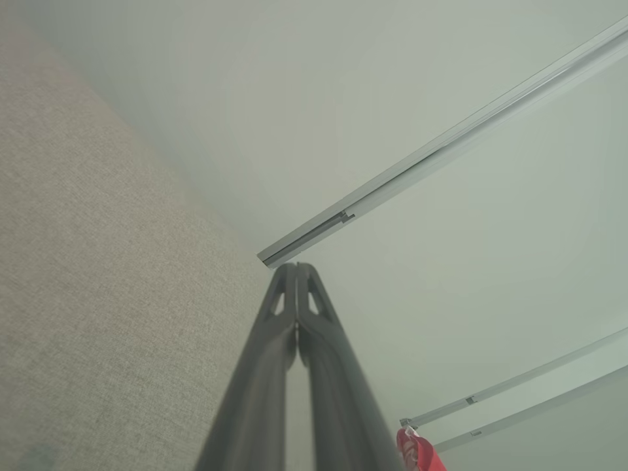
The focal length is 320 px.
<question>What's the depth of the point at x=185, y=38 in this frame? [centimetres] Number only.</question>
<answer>57.7</answer>
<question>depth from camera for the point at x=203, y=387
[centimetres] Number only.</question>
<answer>22.7</answer>
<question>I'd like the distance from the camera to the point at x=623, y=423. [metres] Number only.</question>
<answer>1.113</answer>
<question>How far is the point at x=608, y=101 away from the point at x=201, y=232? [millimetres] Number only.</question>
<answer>896</answer>
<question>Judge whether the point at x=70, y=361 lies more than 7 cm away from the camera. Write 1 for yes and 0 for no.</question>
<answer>1</answer>
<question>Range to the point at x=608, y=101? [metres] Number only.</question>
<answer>0.710</answer>
